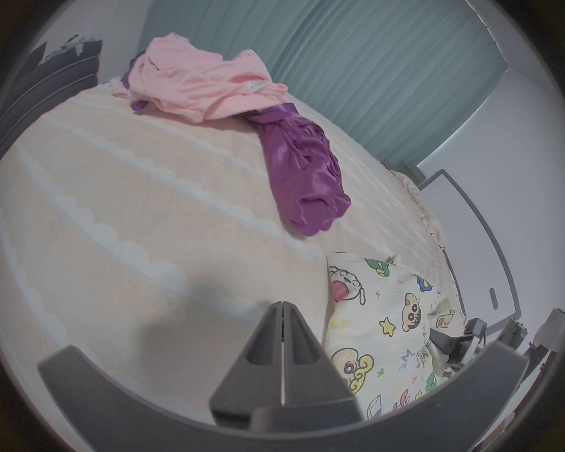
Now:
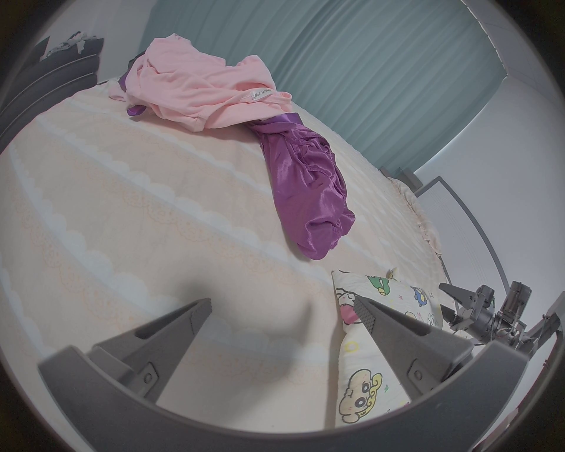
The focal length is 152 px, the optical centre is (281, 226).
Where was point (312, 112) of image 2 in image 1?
[311, 105]
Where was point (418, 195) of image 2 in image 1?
[421, 188]
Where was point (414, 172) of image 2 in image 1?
[417, 165]
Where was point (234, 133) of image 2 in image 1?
[232, 124]
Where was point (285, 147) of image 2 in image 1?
[281, 135]
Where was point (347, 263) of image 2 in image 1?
[343, 245]
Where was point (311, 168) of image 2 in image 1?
[305, 153]
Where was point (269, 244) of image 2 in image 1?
[263, 221]
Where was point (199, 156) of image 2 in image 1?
[199, 144]
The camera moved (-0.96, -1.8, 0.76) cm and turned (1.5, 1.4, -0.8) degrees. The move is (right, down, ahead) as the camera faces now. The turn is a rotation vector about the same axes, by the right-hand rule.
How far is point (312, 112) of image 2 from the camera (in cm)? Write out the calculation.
Match in image 1: (311, 105)
Lens distortion: too large to triangulate
Depth ≈ 113.8 cm
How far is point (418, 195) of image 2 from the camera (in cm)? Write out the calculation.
Match in image 1: (421, 188)
Lens distortion: too large to triangulate
Depth ≈ 124.4 cm
